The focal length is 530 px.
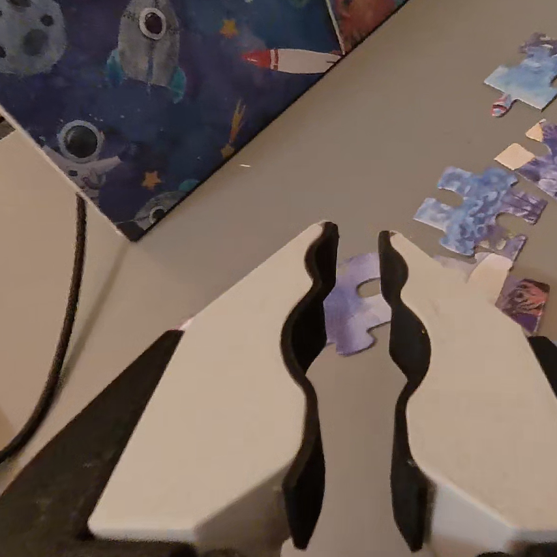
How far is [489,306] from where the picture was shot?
97 mm

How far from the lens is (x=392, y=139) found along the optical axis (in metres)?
0.248

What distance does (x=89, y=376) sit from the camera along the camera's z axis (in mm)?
226

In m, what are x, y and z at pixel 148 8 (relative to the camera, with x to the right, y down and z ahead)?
(-0.046, -0.104, 0.215)

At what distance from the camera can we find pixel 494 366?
0.083 meters

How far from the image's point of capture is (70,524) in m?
0.069

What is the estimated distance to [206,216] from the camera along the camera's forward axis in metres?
0.254

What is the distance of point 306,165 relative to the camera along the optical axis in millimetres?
254

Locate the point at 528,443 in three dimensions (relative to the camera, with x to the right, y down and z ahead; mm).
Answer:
(36, 23, 69)

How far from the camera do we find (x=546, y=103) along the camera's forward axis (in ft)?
0.767

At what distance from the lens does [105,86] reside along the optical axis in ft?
0.714
